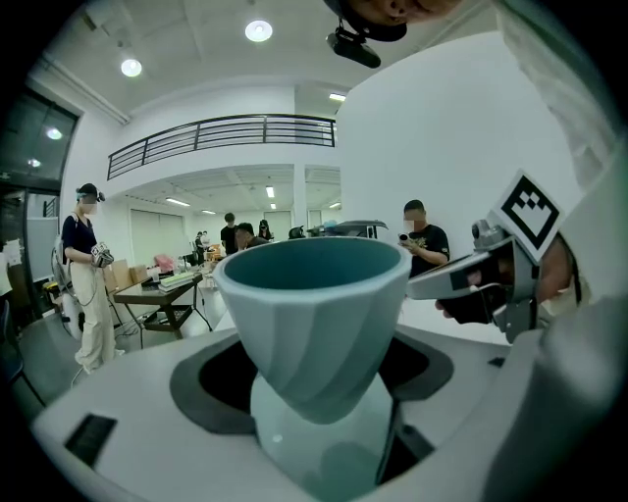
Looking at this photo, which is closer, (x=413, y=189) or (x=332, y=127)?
(x=413, y=189)

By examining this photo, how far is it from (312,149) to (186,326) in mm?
3713

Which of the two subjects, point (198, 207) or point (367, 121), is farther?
point (198, 207)

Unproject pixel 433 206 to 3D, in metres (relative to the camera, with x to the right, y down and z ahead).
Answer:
(1.087, -0.422, 1.118)

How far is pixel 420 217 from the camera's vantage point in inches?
42.17

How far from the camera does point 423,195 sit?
3.953 feet

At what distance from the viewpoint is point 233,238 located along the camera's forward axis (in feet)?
9.076

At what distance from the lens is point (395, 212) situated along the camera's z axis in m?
1.593

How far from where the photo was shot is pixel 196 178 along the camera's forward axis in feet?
9.316

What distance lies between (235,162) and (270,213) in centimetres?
306.5

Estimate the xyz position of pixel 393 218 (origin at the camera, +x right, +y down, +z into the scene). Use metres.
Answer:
(0.955, -0.411, 1.639)

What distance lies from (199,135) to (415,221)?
13.739 feet

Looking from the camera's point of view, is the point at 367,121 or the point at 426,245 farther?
the point at 367,121

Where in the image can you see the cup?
(314,315)

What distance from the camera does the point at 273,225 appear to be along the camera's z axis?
551.7 centimetres

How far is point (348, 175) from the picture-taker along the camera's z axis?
8.502 feet

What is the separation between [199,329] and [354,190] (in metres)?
3.161

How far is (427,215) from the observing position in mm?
1186
